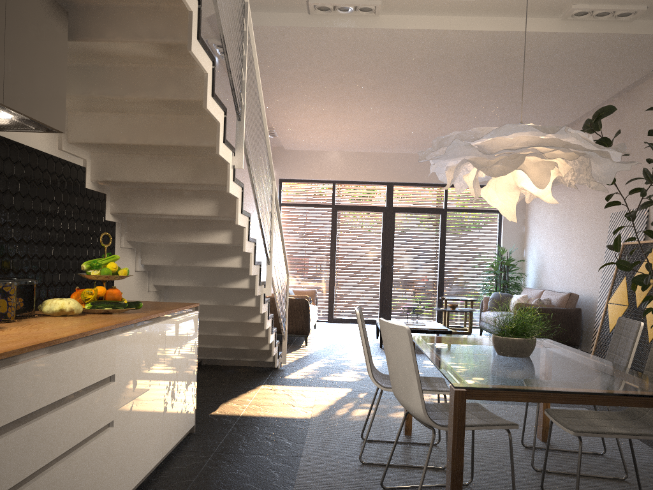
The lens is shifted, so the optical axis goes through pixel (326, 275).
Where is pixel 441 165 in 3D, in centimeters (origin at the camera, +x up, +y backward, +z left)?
(65, -331, -68)

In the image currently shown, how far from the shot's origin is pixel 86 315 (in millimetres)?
2791

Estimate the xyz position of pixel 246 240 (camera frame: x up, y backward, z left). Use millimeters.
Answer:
(253, -3987, 565)

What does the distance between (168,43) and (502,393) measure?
210 centimetres

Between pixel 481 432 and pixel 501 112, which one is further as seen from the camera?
pixel 501 112

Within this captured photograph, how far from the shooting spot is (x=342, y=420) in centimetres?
429

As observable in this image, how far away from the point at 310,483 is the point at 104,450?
1125 mm

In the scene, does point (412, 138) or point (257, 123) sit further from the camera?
point (412, 138)

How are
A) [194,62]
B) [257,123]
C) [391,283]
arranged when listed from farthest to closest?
[391,283] → [257,123] → [194,62]

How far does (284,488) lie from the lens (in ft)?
9.72

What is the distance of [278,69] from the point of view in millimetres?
6548

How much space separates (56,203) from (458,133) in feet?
7.21

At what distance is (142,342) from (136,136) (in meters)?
1.16

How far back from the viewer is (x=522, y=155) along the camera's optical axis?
272cm

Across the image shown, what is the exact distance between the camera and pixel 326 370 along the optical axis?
6.33m

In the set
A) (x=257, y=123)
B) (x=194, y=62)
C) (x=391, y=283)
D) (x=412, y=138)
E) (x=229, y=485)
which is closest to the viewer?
(x=194, y=62)

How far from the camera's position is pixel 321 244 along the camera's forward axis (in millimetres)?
11653

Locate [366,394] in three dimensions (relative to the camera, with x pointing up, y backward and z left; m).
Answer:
(-1.09, -5.21, -0.37)

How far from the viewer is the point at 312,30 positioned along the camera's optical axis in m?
5.42

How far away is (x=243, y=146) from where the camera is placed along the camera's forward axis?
11.1 feet

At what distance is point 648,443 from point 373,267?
309 inches

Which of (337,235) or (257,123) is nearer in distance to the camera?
(257,123)

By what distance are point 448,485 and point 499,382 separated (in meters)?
0.47
